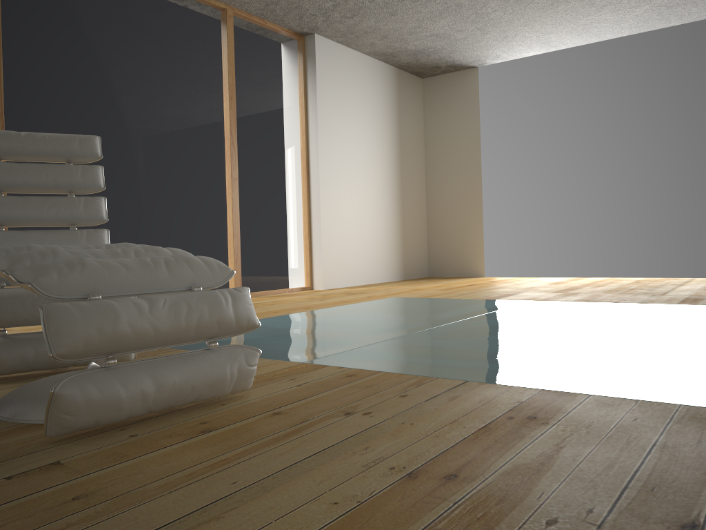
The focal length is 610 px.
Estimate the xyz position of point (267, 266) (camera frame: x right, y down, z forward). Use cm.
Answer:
(-76, 17, 544)

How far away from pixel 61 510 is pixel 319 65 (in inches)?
211

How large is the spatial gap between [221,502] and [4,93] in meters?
3.50

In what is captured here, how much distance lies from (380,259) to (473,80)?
2.41 meters

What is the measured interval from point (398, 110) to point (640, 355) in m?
5.36

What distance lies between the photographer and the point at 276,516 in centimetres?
92

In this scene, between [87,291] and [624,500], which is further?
[87,291]

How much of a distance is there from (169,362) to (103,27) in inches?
136

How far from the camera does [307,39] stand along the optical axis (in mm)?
5887

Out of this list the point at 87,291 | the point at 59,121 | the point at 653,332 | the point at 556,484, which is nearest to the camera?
the point at 556,484

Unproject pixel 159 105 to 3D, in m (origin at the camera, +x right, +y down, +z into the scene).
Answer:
(-1.44, -1.04, 4.54)

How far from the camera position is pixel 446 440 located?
1.25 m

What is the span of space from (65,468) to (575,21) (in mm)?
5862

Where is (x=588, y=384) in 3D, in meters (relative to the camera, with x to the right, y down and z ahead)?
(0.66, 0.38, 1.70)

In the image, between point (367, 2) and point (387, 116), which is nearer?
point (367, 2)

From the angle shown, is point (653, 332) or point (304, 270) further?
point (304, 270)

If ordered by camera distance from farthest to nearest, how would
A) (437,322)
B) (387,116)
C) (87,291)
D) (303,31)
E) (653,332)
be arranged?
(387,116), (303,31), (437,322), (653,332), (87,291)

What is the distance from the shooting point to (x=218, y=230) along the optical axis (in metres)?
4.98

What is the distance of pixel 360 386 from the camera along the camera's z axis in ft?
5.78

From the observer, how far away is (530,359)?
209cm

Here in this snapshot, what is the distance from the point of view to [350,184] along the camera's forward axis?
6245 mm

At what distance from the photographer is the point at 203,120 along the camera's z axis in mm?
4877

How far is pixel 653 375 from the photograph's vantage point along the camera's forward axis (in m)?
1.78
